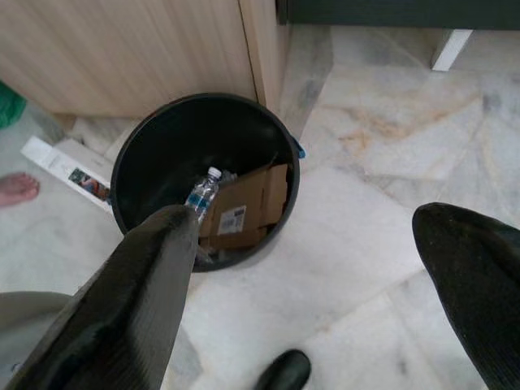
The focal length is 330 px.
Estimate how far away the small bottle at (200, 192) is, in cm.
72.0
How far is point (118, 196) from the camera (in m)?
0.504
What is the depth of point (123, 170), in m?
0.524
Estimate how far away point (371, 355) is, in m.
0.621
